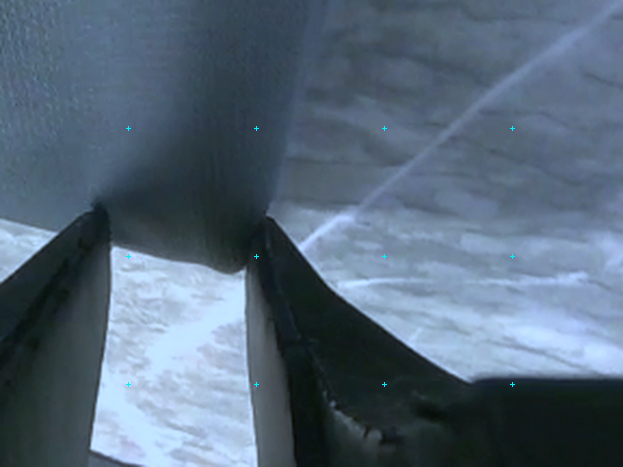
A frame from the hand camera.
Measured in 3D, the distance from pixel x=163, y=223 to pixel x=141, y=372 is ten centimetres.
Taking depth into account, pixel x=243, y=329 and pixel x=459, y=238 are seven centimetres apart.
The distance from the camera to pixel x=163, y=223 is sixteen centimetres.
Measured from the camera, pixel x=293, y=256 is twelve centimetres away.
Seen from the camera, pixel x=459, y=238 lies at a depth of sixteen centimetres.
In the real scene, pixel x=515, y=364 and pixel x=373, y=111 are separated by eight centimetres, point to point.
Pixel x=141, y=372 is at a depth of twenty-four centimetres.
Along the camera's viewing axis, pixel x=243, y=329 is twenty-one centimetres out.
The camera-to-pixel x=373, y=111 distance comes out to thirteen centimetres.
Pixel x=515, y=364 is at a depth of nineteen centimetres.
